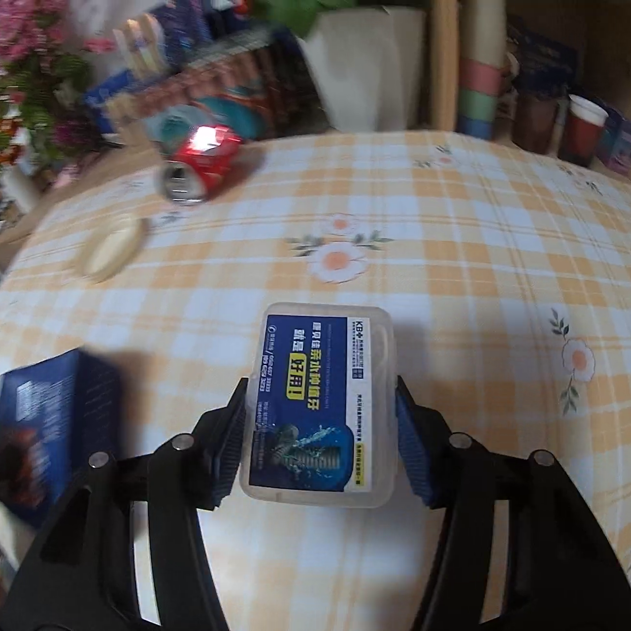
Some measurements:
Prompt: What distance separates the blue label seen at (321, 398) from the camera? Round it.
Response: roughly 0.10 metres

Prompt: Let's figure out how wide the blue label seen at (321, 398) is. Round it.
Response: roughly 0.04 metres

